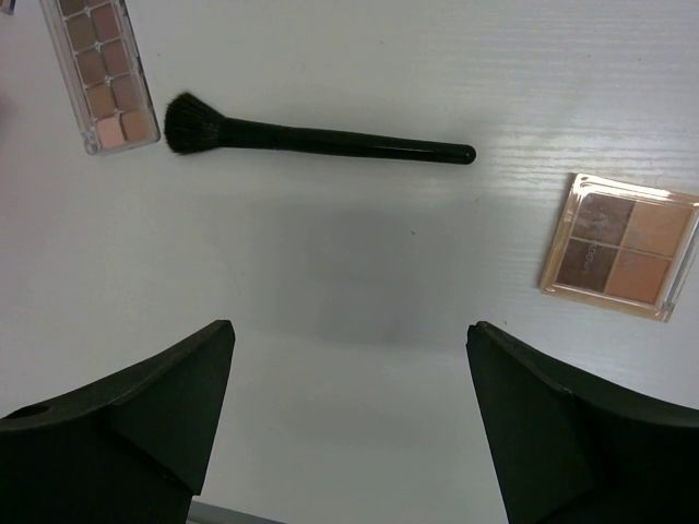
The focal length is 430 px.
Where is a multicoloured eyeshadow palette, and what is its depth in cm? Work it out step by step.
Position in the image: (625, 242)
Opposite edges: (609, 307), (637, 186)
Size in the image = sqrt((637 - 609)^2 + (307 - 186)^2) = 124 px
Real size: about 6.7 cm
Depth = focal length * real size / size in the image = 430 * 6.7 / 124 = 23.2 cm
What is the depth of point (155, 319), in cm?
31.7
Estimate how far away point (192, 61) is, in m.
0.265
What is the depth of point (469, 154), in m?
0.235
